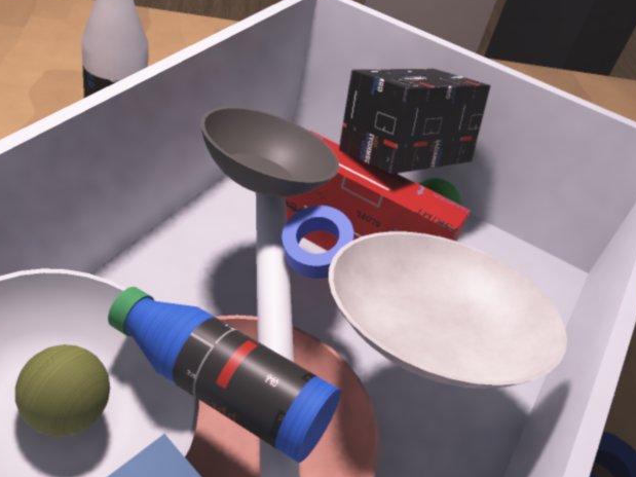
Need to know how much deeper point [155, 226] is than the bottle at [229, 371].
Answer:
Close to 25.6 centimeters.
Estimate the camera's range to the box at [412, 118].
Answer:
I'd say 57.8 centimeters.
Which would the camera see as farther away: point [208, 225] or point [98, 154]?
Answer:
Point [208, 225] sits farther back.
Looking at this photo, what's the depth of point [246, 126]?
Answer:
55.5 centimeters, roughly.
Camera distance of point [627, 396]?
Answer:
Point [627, 396] sits about 60.8 centimeters away.
